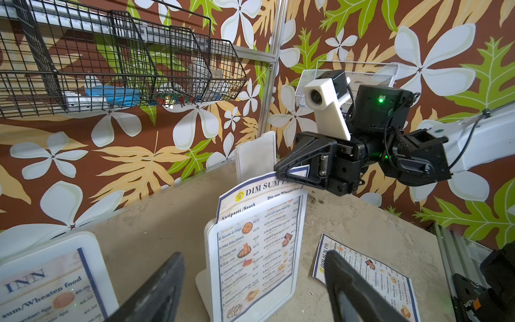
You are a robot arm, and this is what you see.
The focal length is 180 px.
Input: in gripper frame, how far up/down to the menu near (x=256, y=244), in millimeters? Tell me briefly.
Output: Move 120 mm down.
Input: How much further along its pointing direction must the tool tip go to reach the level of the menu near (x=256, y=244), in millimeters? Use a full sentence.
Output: The axial distance from the jaws to the menu near (x=256, y=244) is 108 mm.
